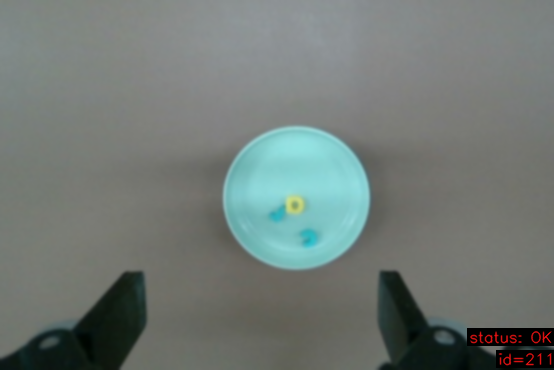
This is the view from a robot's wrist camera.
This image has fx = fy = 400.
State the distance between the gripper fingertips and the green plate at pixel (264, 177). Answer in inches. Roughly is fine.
Roughly 15 inches.
